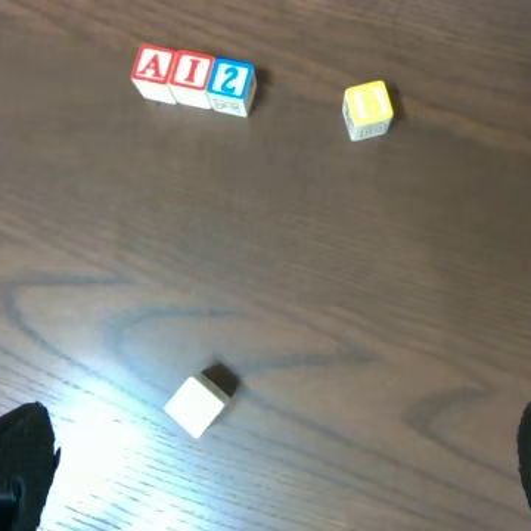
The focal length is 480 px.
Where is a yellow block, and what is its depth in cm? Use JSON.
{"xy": [366, 96], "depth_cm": 35.1}
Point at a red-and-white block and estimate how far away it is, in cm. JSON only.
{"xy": [154, 67], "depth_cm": 36.4}
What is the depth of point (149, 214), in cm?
37.8
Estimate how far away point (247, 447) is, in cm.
34.7
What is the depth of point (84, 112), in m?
0.395
